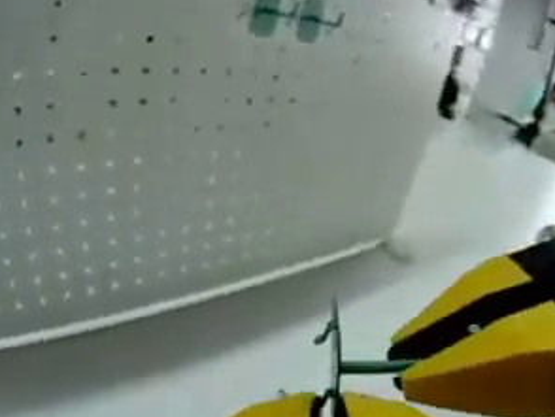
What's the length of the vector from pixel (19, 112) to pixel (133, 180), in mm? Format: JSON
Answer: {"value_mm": 119}
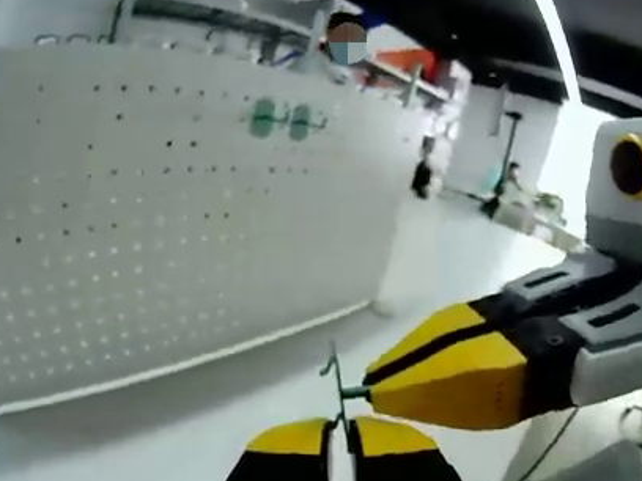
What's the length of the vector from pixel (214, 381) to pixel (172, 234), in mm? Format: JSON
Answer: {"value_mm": 196}
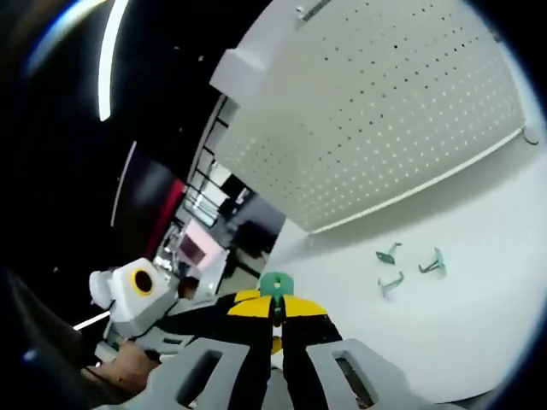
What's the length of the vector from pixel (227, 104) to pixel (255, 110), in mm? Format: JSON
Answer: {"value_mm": 3808}
